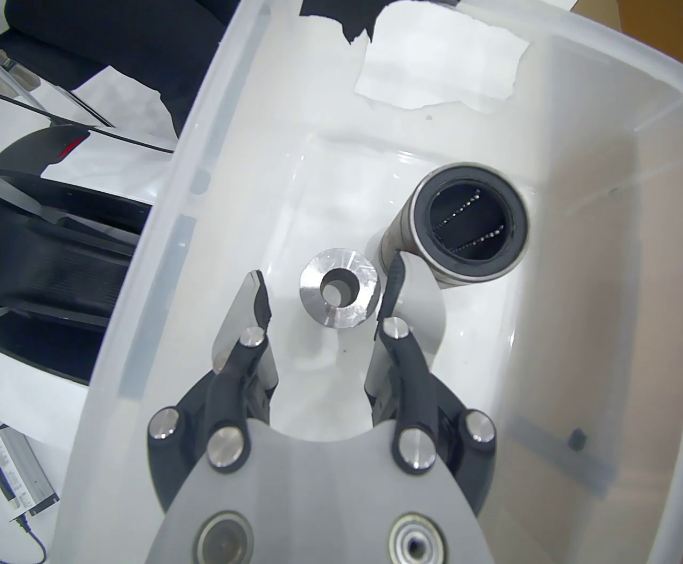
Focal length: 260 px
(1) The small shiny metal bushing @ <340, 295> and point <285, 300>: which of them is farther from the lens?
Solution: point <285, 300>
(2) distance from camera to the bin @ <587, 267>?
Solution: 12.6 cm
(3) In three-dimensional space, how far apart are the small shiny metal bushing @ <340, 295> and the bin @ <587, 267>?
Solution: 13.1 cm
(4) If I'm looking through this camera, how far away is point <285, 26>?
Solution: 11.1 cm
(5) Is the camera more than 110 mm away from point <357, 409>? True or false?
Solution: true
